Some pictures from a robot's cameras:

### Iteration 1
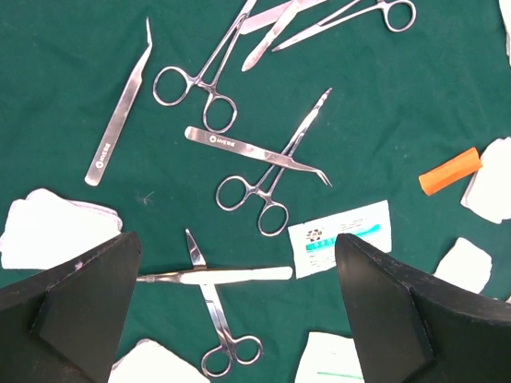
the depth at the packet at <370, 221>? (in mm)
317 mm

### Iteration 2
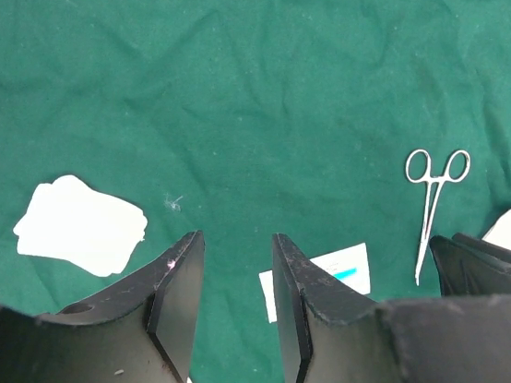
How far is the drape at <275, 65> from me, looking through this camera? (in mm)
253 mm
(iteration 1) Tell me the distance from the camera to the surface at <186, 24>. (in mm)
255 mm
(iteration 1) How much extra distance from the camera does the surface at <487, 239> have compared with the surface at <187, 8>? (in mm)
100 mm
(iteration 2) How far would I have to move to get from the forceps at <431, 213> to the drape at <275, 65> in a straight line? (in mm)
188 mm
